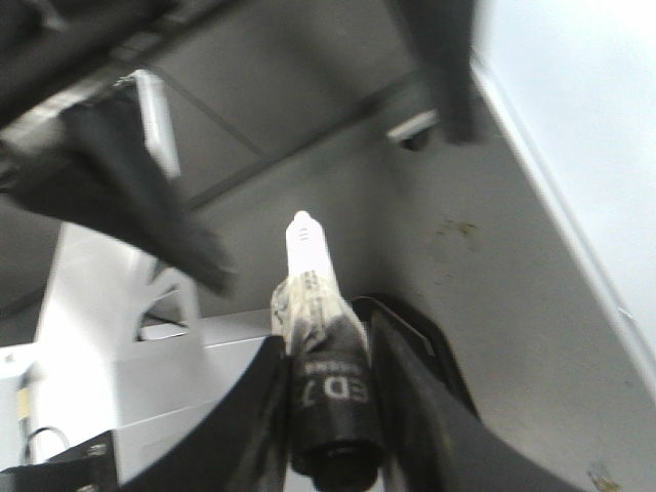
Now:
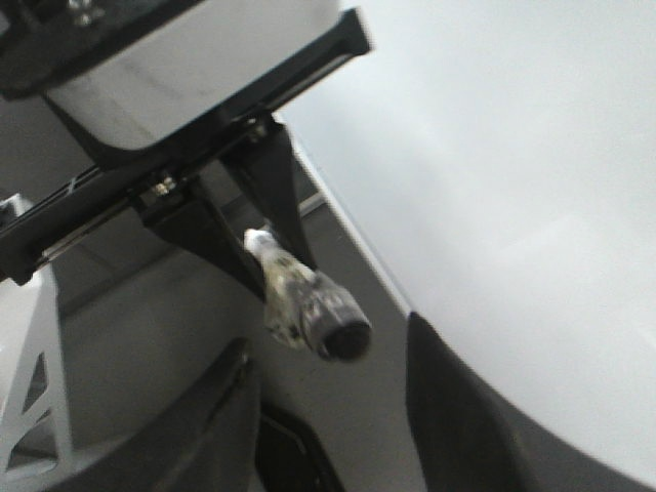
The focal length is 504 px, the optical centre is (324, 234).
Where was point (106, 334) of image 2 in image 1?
[254, 214]
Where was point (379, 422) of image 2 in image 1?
[518, 340]
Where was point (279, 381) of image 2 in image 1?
[413, 281]
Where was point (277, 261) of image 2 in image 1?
moved
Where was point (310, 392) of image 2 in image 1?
[444, 296]
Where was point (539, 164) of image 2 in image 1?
out of view
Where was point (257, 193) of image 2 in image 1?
moved
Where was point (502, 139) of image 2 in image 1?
out of view
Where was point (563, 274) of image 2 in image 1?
out of view
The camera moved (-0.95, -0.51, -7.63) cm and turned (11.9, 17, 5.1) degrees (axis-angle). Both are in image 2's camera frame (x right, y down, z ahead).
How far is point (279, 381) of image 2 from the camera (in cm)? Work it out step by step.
Same point in image 1: (413, 281)
Lens distortion: small
Corrected for the turn = (413, 281) rotated by (-11.9, -17, -5.1) degrees = (271, 388)
Disparity in x = 271 - 279 = -8 px, too small to triangulate
Estimated depth ≈ 117.8 cm
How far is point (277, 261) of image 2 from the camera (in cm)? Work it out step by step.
Same point in image 1: it moved, so can't triangulate
Estimated depth ≈ 21.5 cm
